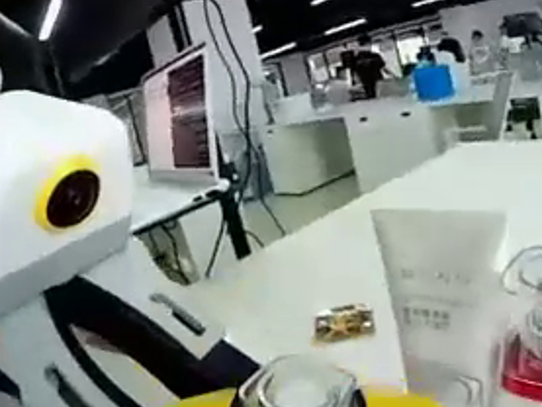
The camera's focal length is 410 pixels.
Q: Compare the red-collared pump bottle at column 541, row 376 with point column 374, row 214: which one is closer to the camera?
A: the red-collared pump bottle at column 541, row 376
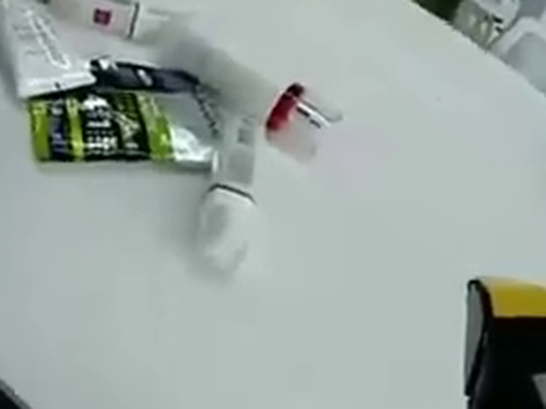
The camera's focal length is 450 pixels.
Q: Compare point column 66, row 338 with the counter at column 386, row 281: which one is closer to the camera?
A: point column 66, row 338
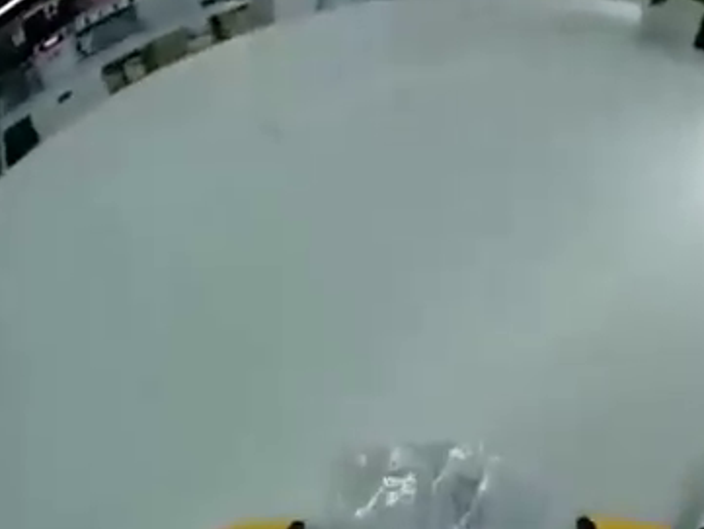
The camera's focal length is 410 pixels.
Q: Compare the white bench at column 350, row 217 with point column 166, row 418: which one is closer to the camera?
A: point column 166, row 418
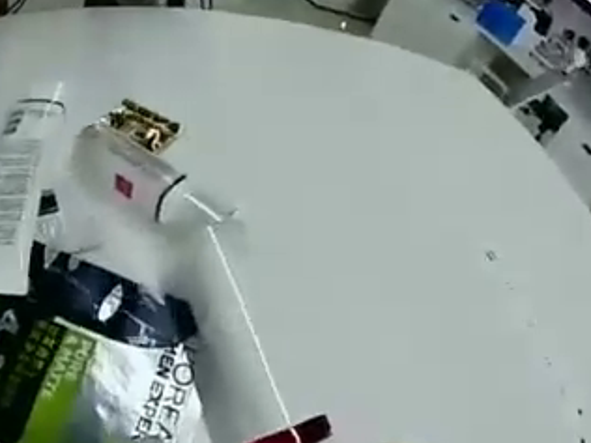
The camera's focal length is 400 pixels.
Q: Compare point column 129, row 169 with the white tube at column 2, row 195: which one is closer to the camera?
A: the white tube at column 2, row 195
